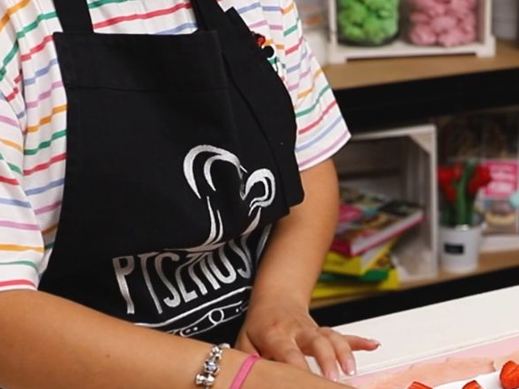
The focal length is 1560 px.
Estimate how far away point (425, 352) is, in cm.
113.3
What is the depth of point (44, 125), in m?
1.010
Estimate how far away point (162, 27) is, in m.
1.073
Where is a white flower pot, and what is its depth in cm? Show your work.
Pixel: (459, 247)
Edge pixels: (450, 272), (479, 219)
Apparent size = sqrt((479 - 450)^2 + (272 - 219)^2) = 60 px
True size: about 7.8 cm
Distance from the camera = focal length * true size / apparent size = 1560 * 7.8 / 60 = 202.8 cm
